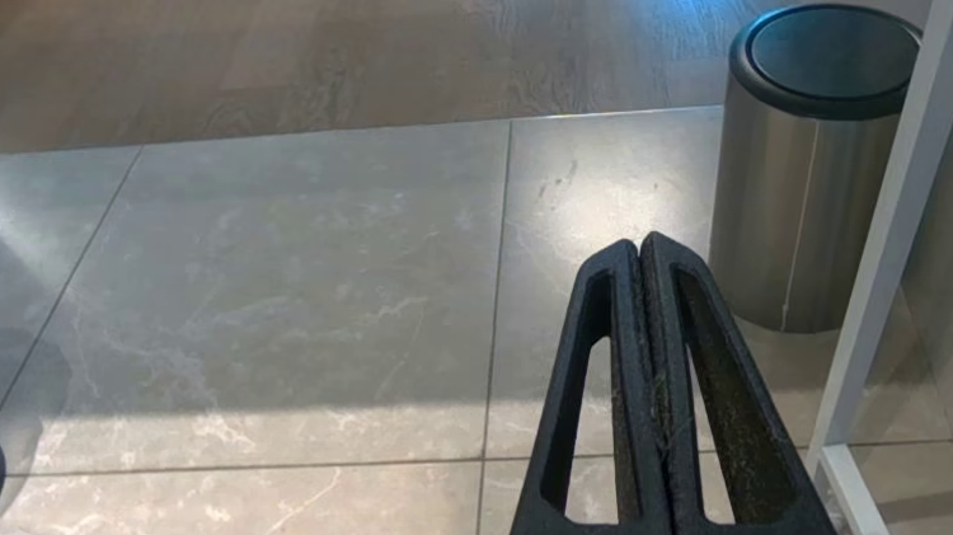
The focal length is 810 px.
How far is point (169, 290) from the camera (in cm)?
105.6
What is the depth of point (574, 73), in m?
1.313
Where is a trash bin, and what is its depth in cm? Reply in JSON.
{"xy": [822, 57], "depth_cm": 78.9}
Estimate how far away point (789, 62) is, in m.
0.790
